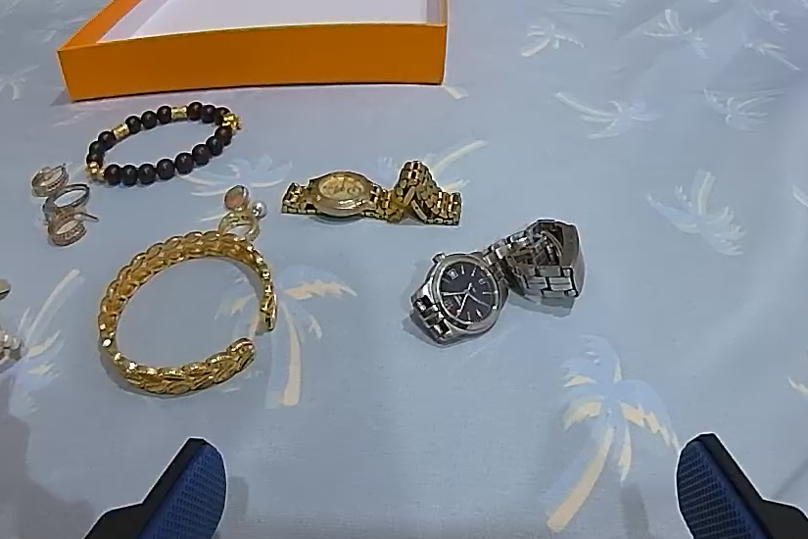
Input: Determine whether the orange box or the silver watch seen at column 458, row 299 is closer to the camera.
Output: The silver watch
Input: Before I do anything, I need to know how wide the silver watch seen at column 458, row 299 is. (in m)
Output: Roughly 0.024 metres
